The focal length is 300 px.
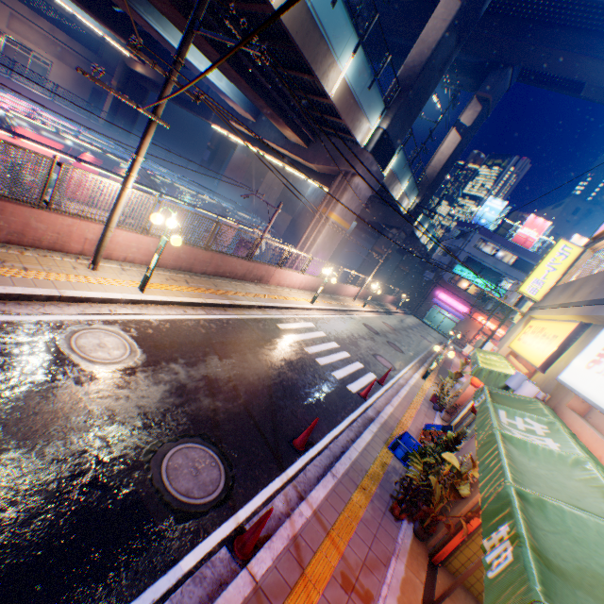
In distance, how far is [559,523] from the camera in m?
2.11

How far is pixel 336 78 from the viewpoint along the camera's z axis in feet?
46.6

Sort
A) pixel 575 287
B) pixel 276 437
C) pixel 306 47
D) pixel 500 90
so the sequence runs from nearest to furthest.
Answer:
1. pixel 276 437
2. pixel 575 287
3. pixel 306 47
4. pixel 500 90

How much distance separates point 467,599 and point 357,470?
268 cm

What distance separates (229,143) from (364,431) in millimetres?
46755

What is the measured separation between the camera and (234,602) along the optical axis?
351 centimetres

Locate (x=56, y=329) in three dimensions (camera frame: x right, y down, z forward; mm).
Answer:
(-4757, 539, 5844)

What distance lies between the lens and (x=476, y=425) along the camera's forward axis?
4324 mm

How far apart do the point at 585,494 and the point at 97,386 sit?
259 inches

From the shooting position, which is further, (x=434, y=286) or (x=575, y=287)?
(x=434, y=286)

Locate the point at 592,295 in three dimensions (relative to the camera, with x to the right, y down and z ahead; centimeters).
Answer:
(642, -14, 668)

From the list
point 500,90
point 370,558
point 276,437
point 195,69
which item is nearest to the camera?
point 370,558

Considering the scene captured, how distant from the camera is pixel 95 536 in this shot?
11.5 feet

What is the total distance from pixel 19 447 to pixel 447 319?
52.2 m

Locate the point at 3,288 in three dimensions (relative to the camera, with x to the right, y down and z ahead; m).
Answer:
(-5.67, -0.26, 5.73)

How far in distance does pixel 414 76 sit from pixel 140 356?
21.0 metres

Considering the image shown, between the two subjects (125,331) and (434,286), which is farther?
(434,286)

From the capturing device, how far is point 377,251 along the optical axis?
32500mm

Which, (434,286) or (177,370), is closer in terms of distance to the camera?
(177,370)

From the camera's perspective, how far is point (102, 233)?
8258mm

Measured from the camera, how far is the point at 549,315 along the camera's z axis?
29.0ft

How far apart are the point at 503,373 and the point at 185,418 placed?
7.63 m

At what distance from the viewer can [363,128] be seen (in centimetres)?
1798
